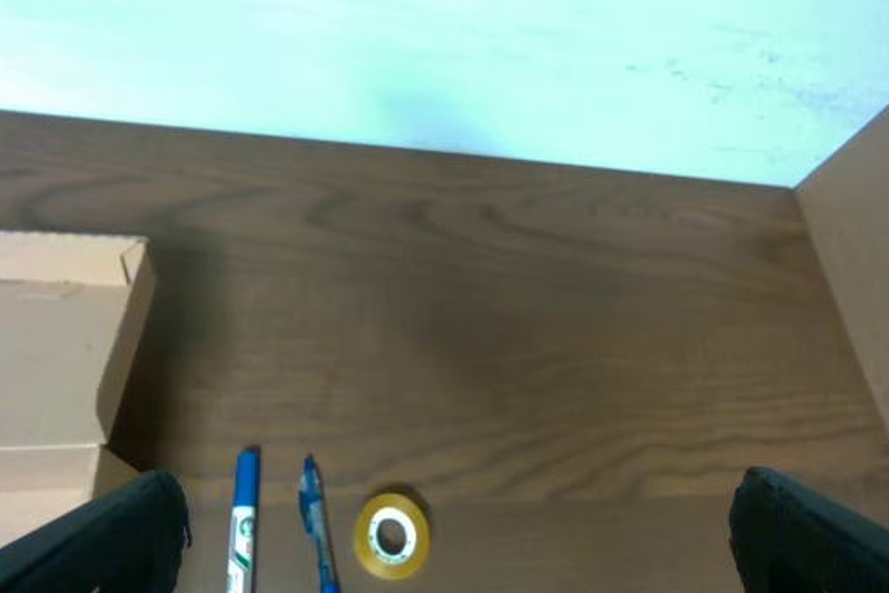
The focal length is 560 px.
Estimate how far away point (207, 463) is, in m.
0.41
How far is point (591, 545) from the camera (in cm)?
43.9
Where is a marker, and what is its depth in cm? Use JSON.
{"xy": [245, 501], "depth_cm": 39.4}
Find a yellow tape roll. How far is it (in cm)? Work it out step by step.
Location: (392, 562)
Edges: (391, 493), (391, 579)
Size in the image = 579 − 493 = 86 px
True size ≈ 5.8 cm
Depth = focal length × true size / size in the image = 560 × 5.8 / 86 = 37.8 cm
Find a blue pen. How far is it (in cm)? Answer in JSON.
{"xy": [311, 493], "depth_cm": 41.3}
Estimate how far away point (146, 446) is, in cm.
40.9
